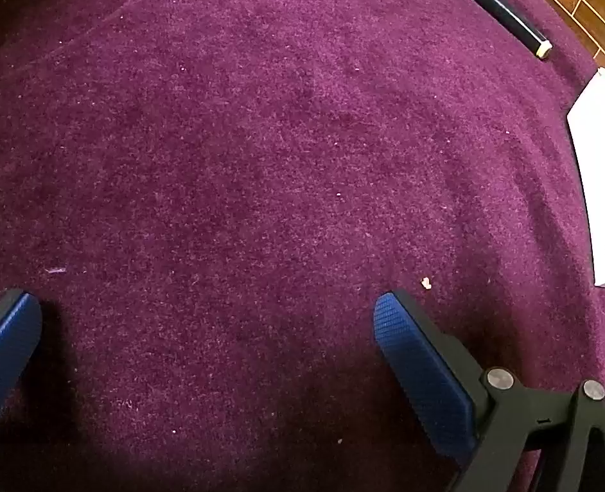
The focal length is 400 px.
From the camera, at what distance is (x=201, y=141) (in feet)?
0.458

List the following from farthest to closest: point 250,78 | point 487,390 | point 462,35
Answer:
point 462,35 → point 250,78 → point 487,390

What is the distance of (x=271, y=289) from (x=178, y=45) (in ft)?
0.395

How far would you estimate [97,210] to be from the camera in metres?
0.120

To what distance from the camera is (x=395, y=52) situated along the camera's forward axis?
185mm

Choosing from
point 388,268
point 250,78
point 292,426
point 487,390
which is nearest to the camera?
point 487,390

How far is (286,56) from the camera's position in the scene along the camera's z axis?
16.7 cm

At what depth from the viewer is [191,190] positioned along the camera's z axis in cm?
13.1

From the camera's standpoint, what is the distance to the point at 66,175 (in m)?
0.123

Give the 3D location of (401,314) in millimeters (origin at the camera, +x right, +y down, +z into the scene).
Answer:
(28, 19, 106)

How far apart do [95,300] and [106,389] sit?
2.8cm

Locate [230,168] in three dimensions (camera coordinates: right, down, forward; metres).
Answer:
(-0.025, -0.027, 0.137)

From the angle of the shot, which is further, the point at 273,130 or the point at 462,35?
the point at 462,35

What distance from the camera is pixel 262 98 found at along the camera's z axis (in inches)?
6.06

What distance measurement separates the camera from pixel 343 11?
193 mm

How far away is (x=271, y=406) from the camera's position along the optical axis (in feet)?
0.356

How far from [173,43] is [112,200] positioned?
0.087m

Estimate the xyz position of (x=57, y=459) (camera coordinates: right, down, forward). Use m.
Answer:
(-0.065, 0.066, 0.087)

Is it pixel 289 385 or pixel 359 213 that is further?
pixel 359 213

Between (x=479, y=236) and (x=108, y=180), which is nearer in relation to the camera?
(x=108, y=180)

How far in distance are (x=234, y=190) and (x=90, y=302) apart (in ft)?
0.200

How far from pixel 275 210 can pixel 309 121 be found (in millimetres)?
44
